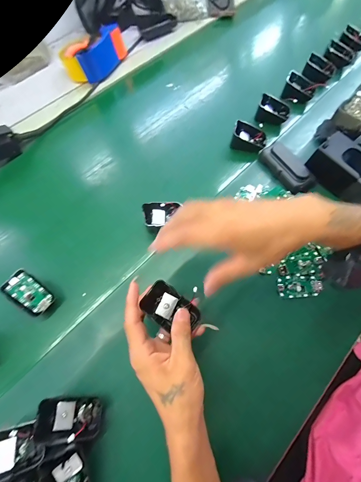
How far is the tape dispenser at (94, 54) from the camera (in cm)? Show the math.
Edge pixels: (67, 73), (124, 42)
Real size ≈ 15.8 cm
Apparent size = sqrt((124 - 67)^2 + (73 - 42)^2) = 65 px
Focal length ≈ 230 px
Depth = focal length * real size / apparent size = 230 * 15.8 / 65 = 55.9 cm
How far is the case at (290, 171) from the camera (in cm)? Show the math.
Edge pixels: (265, 147), (306, 192)
Real size ≈ 11.1 cm
Apparent size = sqrt((306 - 265)^2 + (192 - 147)^2) = 61 px
Depth = focal length * real size / apparent size = 230 * 11.1 / 61 = 41.9 cm
